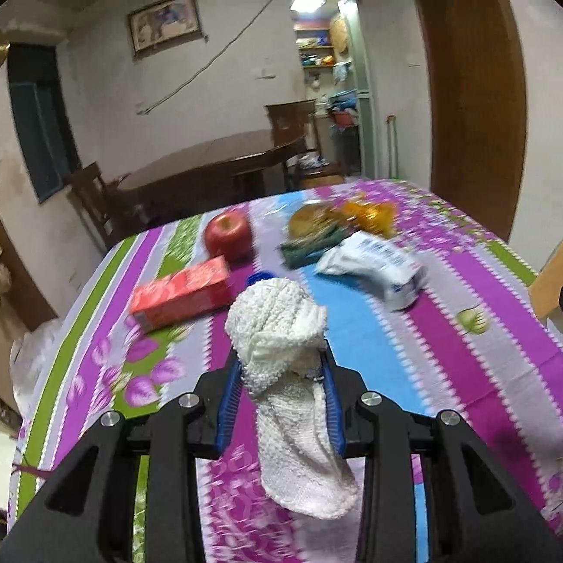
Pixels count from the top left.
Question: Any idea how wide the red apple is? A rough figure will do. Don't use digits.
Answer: seventy millimetres

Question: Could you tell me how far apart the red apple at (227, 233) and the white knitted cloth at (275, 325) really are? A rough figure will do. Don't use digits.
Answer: two hundred ninety-one millimetres

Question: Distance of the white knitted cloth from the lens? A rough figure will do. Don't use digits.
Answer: ninety-five millimetres

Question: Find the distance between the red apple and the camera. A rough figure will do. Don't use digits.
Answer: three hundred sixty-two millimetres

